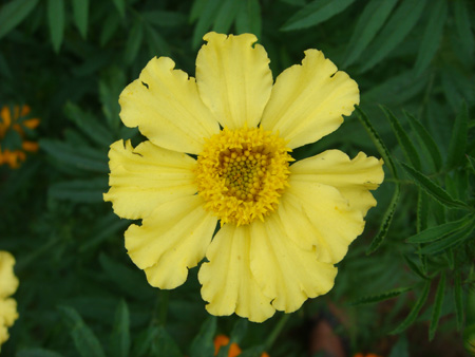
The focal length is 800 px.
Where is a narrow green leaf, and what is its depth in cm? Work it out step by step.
Pixel: (377, 142)
Endpoints: (357, 107), (397, 177)
Apparent size = √((397 - 357)² + (177 - 107)²) = 81 px
Real size ≈ 1.4 cm
Distance = focal length × real size / apparent size = 800 × 1.4 / 81 = 13.8 cm
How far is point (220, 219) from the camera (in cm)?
15.5
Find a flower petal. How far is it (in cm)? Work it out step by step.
Pixel: (309, 100)
Endpoints: (274, 131), (343, 72)
Apparent size = √((343 - 274)² + (131 - 72)²) = 91 px
Real size ≈ 1.7 cm
Distance = focal length × real size / apparent size = 800 × 1.7 / 91 = 14.9 cm
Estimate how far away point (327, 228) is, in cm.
14.5
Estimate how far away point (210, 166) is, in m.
0.152
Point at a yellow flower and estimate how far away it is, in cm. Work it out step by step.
Pixel: (240, 176)
Endpoints: (204, 37), (286, 312)
Apparent size = √((286 - 204)² + (312 - 37)²) = 287 px
Real size ≈ 5.4 cm
Distance = focal length × real size / apparent size = 800 × 5.4 / 287 = 15.1 cm
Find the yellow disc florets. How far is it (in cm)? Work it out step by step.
Pixel: (243, 173)
Endpoints: (215, 214), (269, 132)
Apparent size = √((269 - 215)² + (214 - 132)²) = 98 px
Real size ≈ 1.9 cm
Distance = focal length × real size / apparent size = 800 × 1.9 / 98 = 15.5 cm
